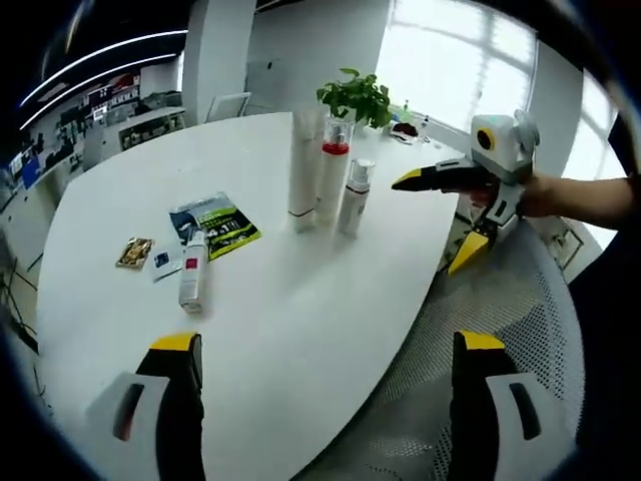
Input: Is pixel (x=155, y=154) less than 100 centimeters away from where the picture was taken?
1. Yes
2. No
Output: 1
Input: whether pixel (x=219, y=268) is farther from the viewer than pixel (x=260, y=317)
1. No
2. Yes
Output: 2
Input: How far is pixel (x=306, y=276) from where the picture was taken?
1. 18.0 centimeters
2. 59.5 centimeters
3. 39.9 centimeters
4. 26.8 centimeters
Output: 4
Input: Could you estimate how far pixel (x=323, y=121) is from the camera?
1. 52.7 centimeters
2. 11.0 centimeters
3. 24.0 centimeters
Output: 3
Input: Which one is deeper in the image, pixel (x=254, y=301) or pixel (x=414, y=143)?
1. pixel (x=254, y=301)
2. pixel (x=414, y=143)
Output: 2
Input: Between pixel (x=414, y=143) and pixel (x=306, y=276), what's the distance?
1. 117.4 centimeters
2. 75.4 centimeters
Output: 1
